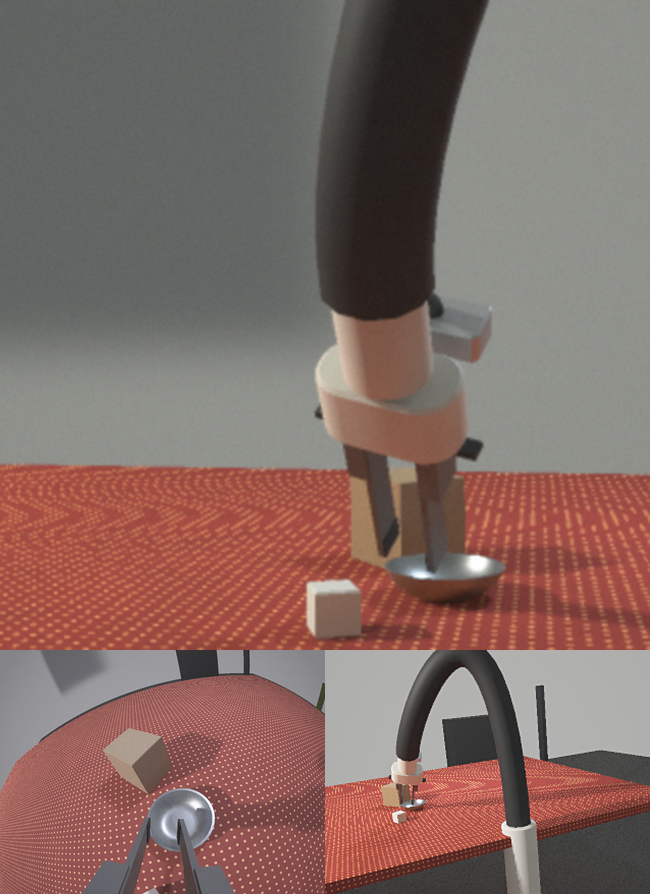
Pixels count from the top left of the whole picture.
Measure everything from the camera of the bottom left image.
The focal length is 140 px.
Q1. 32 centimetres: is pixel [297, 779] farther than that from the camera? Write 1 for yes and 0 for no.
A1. 0

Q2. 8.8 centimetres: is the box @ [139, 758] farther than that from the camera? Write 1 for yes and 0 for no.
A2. 1

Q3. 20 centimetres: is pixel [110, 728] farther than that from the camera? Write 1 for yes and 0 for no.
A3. 1

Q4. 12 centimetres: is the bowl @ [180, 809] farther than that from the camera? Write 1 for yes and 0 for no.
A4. 1

